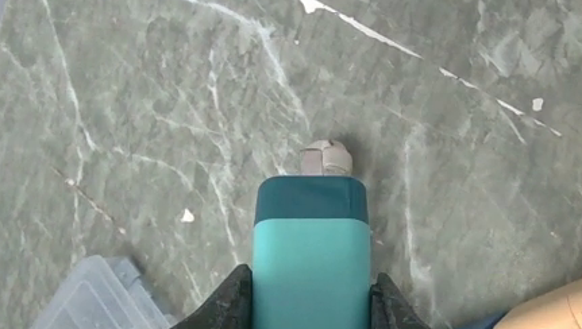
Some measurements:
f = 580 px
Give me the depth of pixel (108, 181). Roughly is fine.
approximately 486 millimeters
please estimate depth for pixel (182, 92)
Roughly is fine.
approximately 448 millimeters
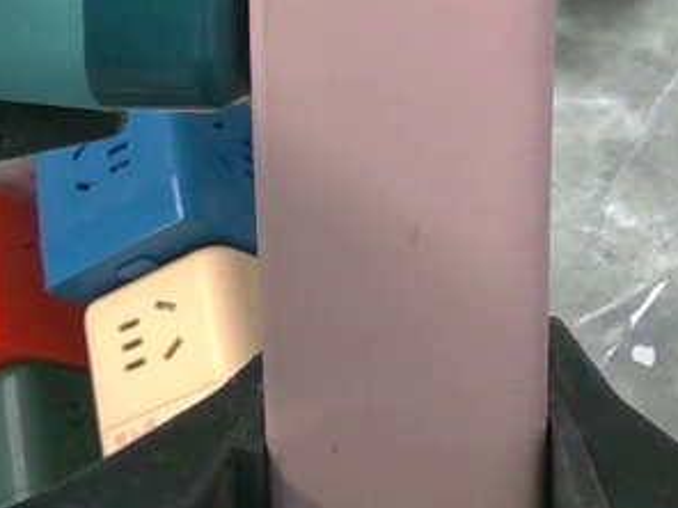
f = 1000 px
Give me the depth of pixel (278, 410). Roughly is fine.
approximately 95 millimeters
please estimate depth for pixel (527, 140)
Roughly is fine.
approximately 88 millimeters
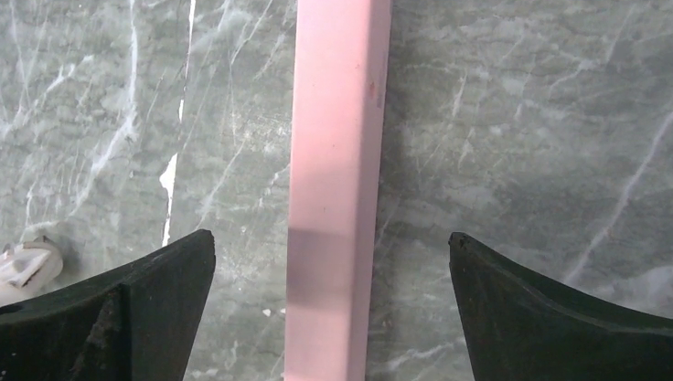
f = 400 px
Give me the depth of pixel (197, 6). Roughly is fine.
approximately 201 millimeters
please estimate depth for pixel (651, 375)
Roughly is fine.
approximately 51 millimeters
